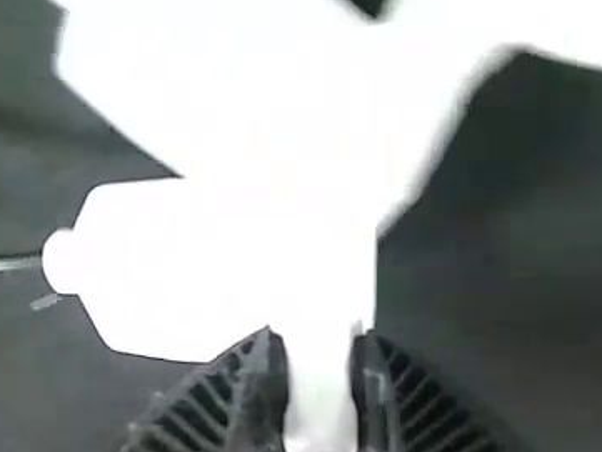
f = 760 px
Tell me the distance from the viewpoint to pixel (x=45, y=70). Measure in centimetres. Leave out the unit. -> 14.1
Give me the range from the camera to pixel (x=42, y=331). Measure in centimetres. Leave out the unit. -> 18.6
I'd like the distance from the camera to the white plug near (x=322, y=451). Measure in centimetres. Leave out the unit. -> 12.0
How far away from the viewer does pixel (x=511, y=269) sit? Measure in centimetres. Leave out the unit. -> 14.0
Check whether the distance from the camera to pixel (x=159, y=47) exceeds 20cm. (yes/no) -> No
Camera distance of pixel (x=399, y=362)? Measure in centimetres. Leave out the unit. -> 11.9
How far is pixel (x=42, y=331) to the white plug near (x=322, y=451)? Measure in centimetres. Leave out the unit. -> 9.3
